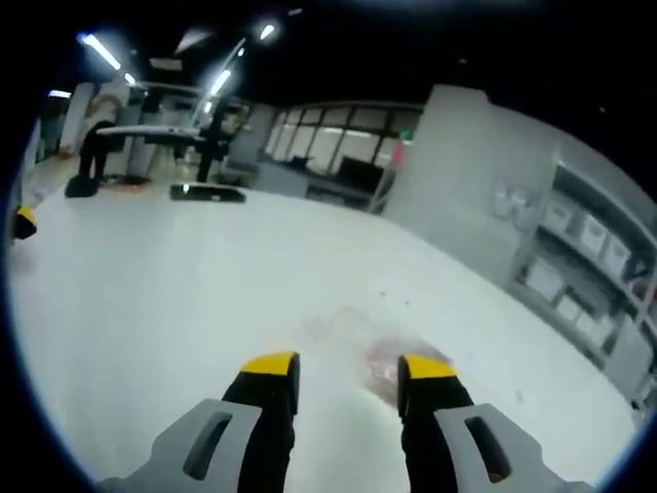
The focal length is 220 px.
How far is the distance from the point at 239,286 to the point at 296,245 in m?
0.148

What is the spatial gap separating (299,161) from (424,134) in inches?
72.71

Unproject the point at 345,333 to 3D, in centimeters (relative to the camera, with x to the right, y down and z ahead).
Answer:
(0.3, 7.1, 18.7)

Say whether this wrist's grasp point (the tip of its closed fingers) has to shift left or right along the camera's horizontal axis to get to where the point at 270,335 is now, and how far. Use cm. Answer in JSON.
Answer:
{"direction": "left", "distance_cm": 6.6}

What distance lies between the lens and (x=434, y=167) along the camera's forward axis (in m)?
2.660

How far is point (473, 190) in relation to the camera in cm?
240.5

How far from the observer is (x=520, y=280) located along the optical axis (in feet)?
5.799

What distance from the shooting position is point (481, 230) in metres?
2.016

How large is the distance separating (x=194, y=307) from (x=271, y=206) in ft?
1.259

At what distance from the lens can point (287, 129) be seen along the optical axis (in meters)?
4.622

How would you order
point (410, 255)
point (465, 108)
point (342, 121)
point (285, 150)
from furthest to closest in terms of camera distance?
point (285, 150) → point (342, 121) → point (465, 108) → point (410, 255)

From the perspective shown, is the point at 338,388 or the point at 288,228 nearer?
the point at 338,388

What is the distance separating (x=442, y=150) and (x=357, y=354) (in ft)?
10.399

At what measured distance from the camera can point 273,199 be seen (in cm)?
56.9

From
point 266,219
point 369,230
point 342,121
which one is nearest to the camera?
point 266,219

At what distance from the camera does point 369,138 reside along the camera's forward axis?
3623 mm

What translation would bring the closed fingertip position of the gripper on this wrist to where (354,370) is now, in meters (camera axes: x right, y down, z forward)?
(-0.002, 0.033, 0.022)

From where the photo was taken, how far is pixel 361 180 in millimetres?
3294

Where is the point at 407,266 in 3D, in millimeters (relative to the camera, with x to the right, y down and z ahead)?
(137, 25, 445)

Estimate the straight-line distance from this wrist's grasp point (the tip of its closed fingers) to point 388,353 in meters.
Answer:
0.069

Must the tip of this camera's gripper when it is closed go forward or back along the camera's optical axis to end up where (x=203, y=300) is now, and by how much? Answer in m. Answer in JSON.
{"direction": "forward", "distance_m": 0.023}

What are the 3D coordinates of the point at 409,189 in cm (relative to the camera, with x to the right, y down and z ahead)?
(95.0, -92.8, 289.0)

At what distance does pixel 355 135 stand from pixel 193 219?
4195mm

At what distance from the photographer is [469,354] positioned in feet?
0.697

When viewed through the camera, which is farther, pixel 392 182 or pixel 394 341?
pixel 392 182

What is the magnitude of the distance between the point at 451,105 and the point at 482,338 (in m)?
3.434

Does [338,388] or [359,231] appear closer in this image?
[338,388]
